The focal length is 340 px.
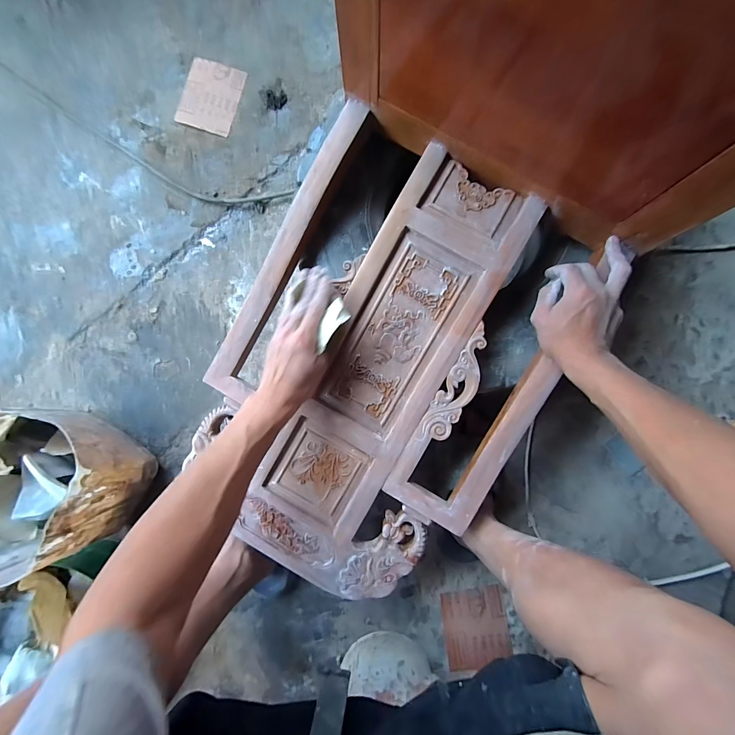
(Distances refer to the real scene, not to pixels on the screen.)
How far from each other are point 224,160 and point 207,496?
2.155ft

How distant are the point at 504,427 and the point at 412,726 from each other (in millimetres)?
338

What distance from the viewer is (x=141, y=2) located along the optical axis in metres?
0.668

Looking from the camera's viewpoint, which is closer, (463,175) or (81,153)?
(463,175)

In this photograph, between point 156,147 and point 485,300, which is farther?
point 156,147

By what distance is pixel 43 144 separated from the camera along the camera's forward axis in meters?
0.672

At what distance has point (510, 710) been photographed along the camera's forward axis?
0.926ft

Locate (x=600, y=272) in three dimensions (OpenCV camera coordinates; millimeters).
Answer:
(292, -120, 428)

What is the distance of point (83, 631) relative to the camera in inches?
9.37

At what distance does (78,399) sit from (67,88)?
0.615 m

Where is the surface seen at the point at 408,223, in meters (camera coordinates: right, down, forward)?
(0.054, -0.190, 0.447)

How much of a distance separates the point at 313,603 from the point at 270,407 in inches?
17.62

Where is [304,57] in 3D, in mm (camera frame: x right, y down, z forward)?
(-125, -611, 672)

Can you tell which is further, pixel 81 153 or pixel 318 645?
pixel 81 153

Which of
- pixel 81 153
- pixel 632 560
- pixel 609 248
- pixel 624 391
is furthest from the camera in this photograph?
pixel 81 153

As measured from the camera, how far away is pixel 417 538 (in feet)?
1.550

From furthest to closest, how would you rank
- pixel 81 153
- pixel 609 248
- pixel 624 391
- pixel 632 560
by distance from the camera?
pixel 81 153 → pixel 632 560 → pixel 609 248 → pixel 624 391

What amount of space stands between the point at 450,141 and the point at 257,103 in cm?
46.1

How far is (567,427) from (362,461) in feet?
1.270

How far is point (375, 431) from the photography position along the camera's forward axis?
0.479 meters

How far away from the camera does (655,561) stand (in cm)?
57.9

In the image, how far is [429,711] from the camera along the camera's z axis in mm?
363

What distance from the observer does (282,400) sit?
0.394 metres
